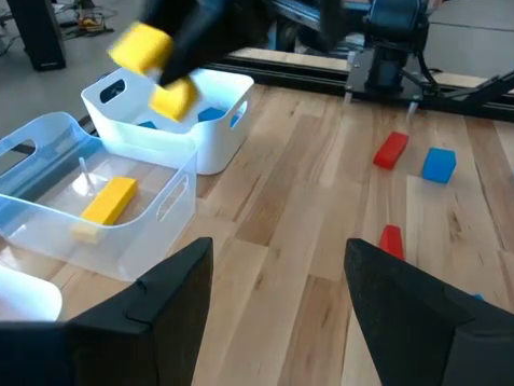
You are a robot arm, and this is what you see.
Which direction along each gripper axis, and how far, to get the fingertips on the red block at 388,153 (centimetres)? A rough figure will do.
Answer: right 17 cm, then down 5 cm, then forward 35 cm
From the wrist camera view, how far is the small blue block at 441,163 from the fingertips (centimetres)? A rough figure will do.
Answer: 39 cm
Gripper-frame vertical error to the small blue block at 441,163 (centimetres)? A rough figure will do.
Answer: down 5 cm
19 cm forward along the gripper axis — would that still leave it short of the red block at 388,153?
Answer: yes
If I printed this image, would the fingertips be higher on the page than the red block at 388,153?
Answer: no
